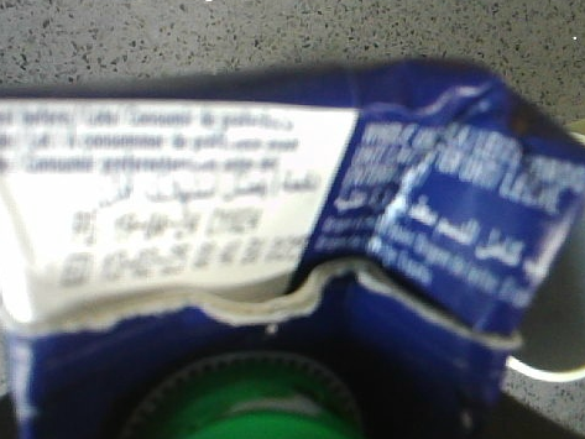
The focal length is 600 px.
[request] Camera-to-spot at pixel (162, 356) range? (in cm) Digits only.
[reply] 7.1
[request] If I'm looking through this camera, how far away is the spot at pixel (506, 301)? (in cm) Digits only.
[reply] 7.1
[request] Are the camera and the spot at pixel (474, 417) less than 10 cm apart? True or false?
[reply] True.
